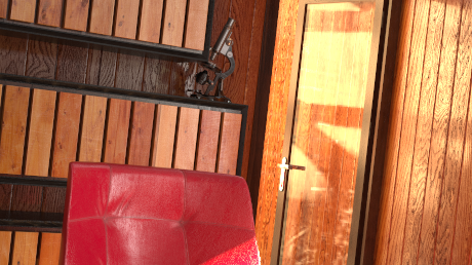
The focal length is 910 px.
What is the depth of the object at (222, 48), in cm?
375.4
